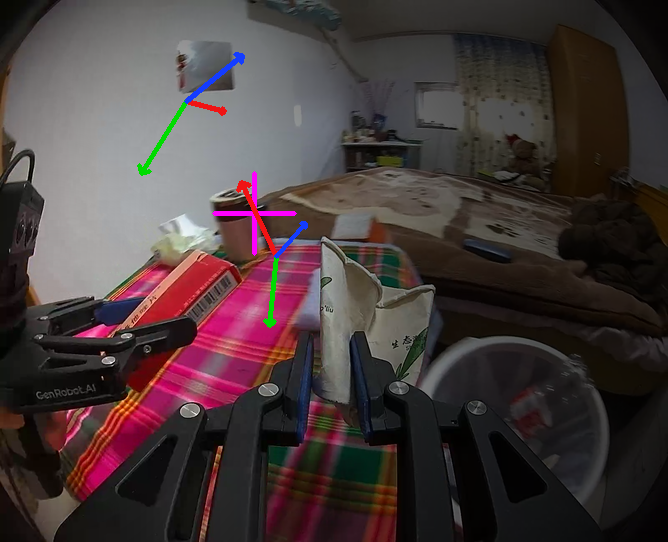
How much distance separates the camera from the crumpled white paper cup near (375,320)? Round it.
The crumpled white paper cup near (375,320) sits about 13 cm away.
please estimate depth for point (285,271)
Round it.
About 44 cm from the camera.
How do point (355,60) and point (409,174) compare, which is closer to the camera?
Point (409,174), it seems.
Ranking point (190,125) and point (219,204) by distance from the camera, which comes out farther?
Farther: point (190,125)
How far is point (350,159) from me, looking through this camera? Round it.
About 249 cm.
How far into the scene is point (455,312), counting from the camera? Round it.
54 cm, roughly.
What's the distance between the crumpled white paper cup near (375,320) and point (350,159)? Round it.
Roughly 268 cm in a straight line.
